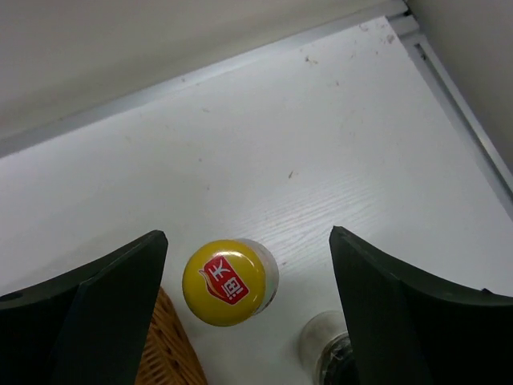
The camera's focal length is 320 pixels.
If you measured the red label with a tape, what would you get along its longest side (inches)? Number only. -> 0.7
camera to the red label distance pls
Use inches. Number only. -> 4.5
I'd like to know the width of the red label. Use inches. Number only. -> 0.5
